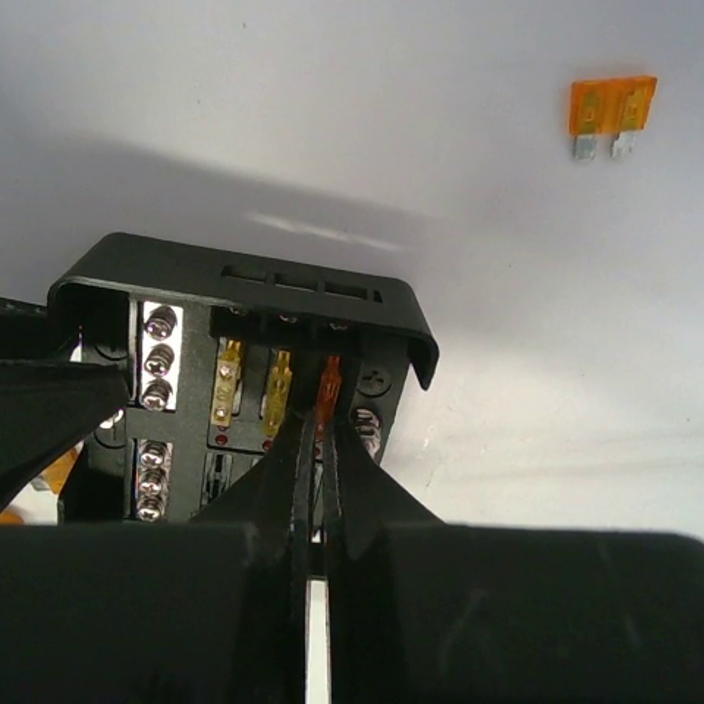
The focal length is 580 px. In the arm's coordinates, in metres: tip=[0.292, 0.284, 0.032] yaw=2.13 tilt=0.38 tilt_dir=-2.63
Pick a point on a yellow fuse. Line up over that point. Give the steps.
Yellow fuse: at (277, 385)
Where the gripper would land: (309, 371)
Offset right in the image ≈ -0.008 m
Offset up in the image ≈ 0.012 m, after correcting for the viewing angle (in raw pixels, the point is below the landing spot)
Image right, in the arm's axes = (cos(yaw), sin(yaw)) = (cos(2.13), sin(2.13)) = (-0.531, 0.848)
Image up, in the arm's axes = (-sin(yaw), cos(yaw)) = (-0.848, -0.531)
Move = offset right × image right + offset up × image up = -0.008 × (-0.531, 0.848) + 0.012 × (-0.848, -0.531) = (-0.006, -0.013) m
New position = tip + move = (0.292, 0.284) + (-0.006, -0.013) = (0.286, 0.271) m
Distance to move = √((-0.006)² + (-0.013)²) = 0.014 m
Lined up before the move (within 0.02 m)? 0.014 < 0.02, so yes
